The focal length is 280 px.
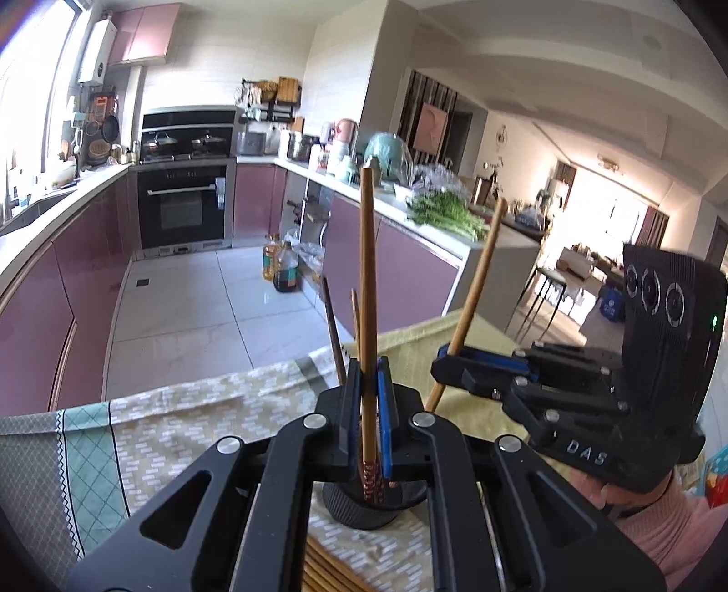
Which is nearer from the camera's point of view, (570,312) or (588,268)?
(570,312)

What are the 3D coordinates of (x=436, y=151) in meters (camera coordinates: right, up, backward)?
(1.004, 2.047, -3.568)

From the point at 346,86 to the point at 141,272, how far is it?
207.7cm

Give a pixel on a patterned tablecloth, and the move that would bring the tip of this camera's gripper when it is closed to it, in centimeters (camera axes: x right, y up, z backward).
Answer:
[190,423], offset (-20.1, -11.3, -11.8)

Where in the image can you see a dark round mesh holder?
(359, 508)

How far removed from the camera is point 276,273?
1.821 meters

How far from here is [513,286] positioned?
42.82 inches

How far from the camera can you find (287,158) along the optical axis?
6.412 feet

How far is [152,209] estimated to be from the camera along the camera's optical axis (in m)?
1.641

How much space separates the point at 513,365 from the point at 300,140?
2.131 metres

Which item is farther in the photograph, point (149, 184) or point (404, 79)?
point (404, 79)

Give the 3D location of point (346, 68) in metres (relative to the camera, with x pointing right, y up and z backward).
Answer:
(-0.150, 1.689, -1.587)

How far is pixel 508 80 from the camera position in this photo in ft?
7.955

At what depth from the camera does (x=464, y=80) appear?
114.19 inches

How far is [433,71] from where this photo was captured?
2.750m

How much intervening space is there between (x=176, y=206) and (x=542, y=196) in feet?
22.650

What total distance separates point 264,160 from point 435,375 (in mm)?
2336

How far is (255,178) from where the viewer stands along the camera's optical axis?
204.6 centimetres

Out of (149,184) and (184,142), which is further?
(184,142)
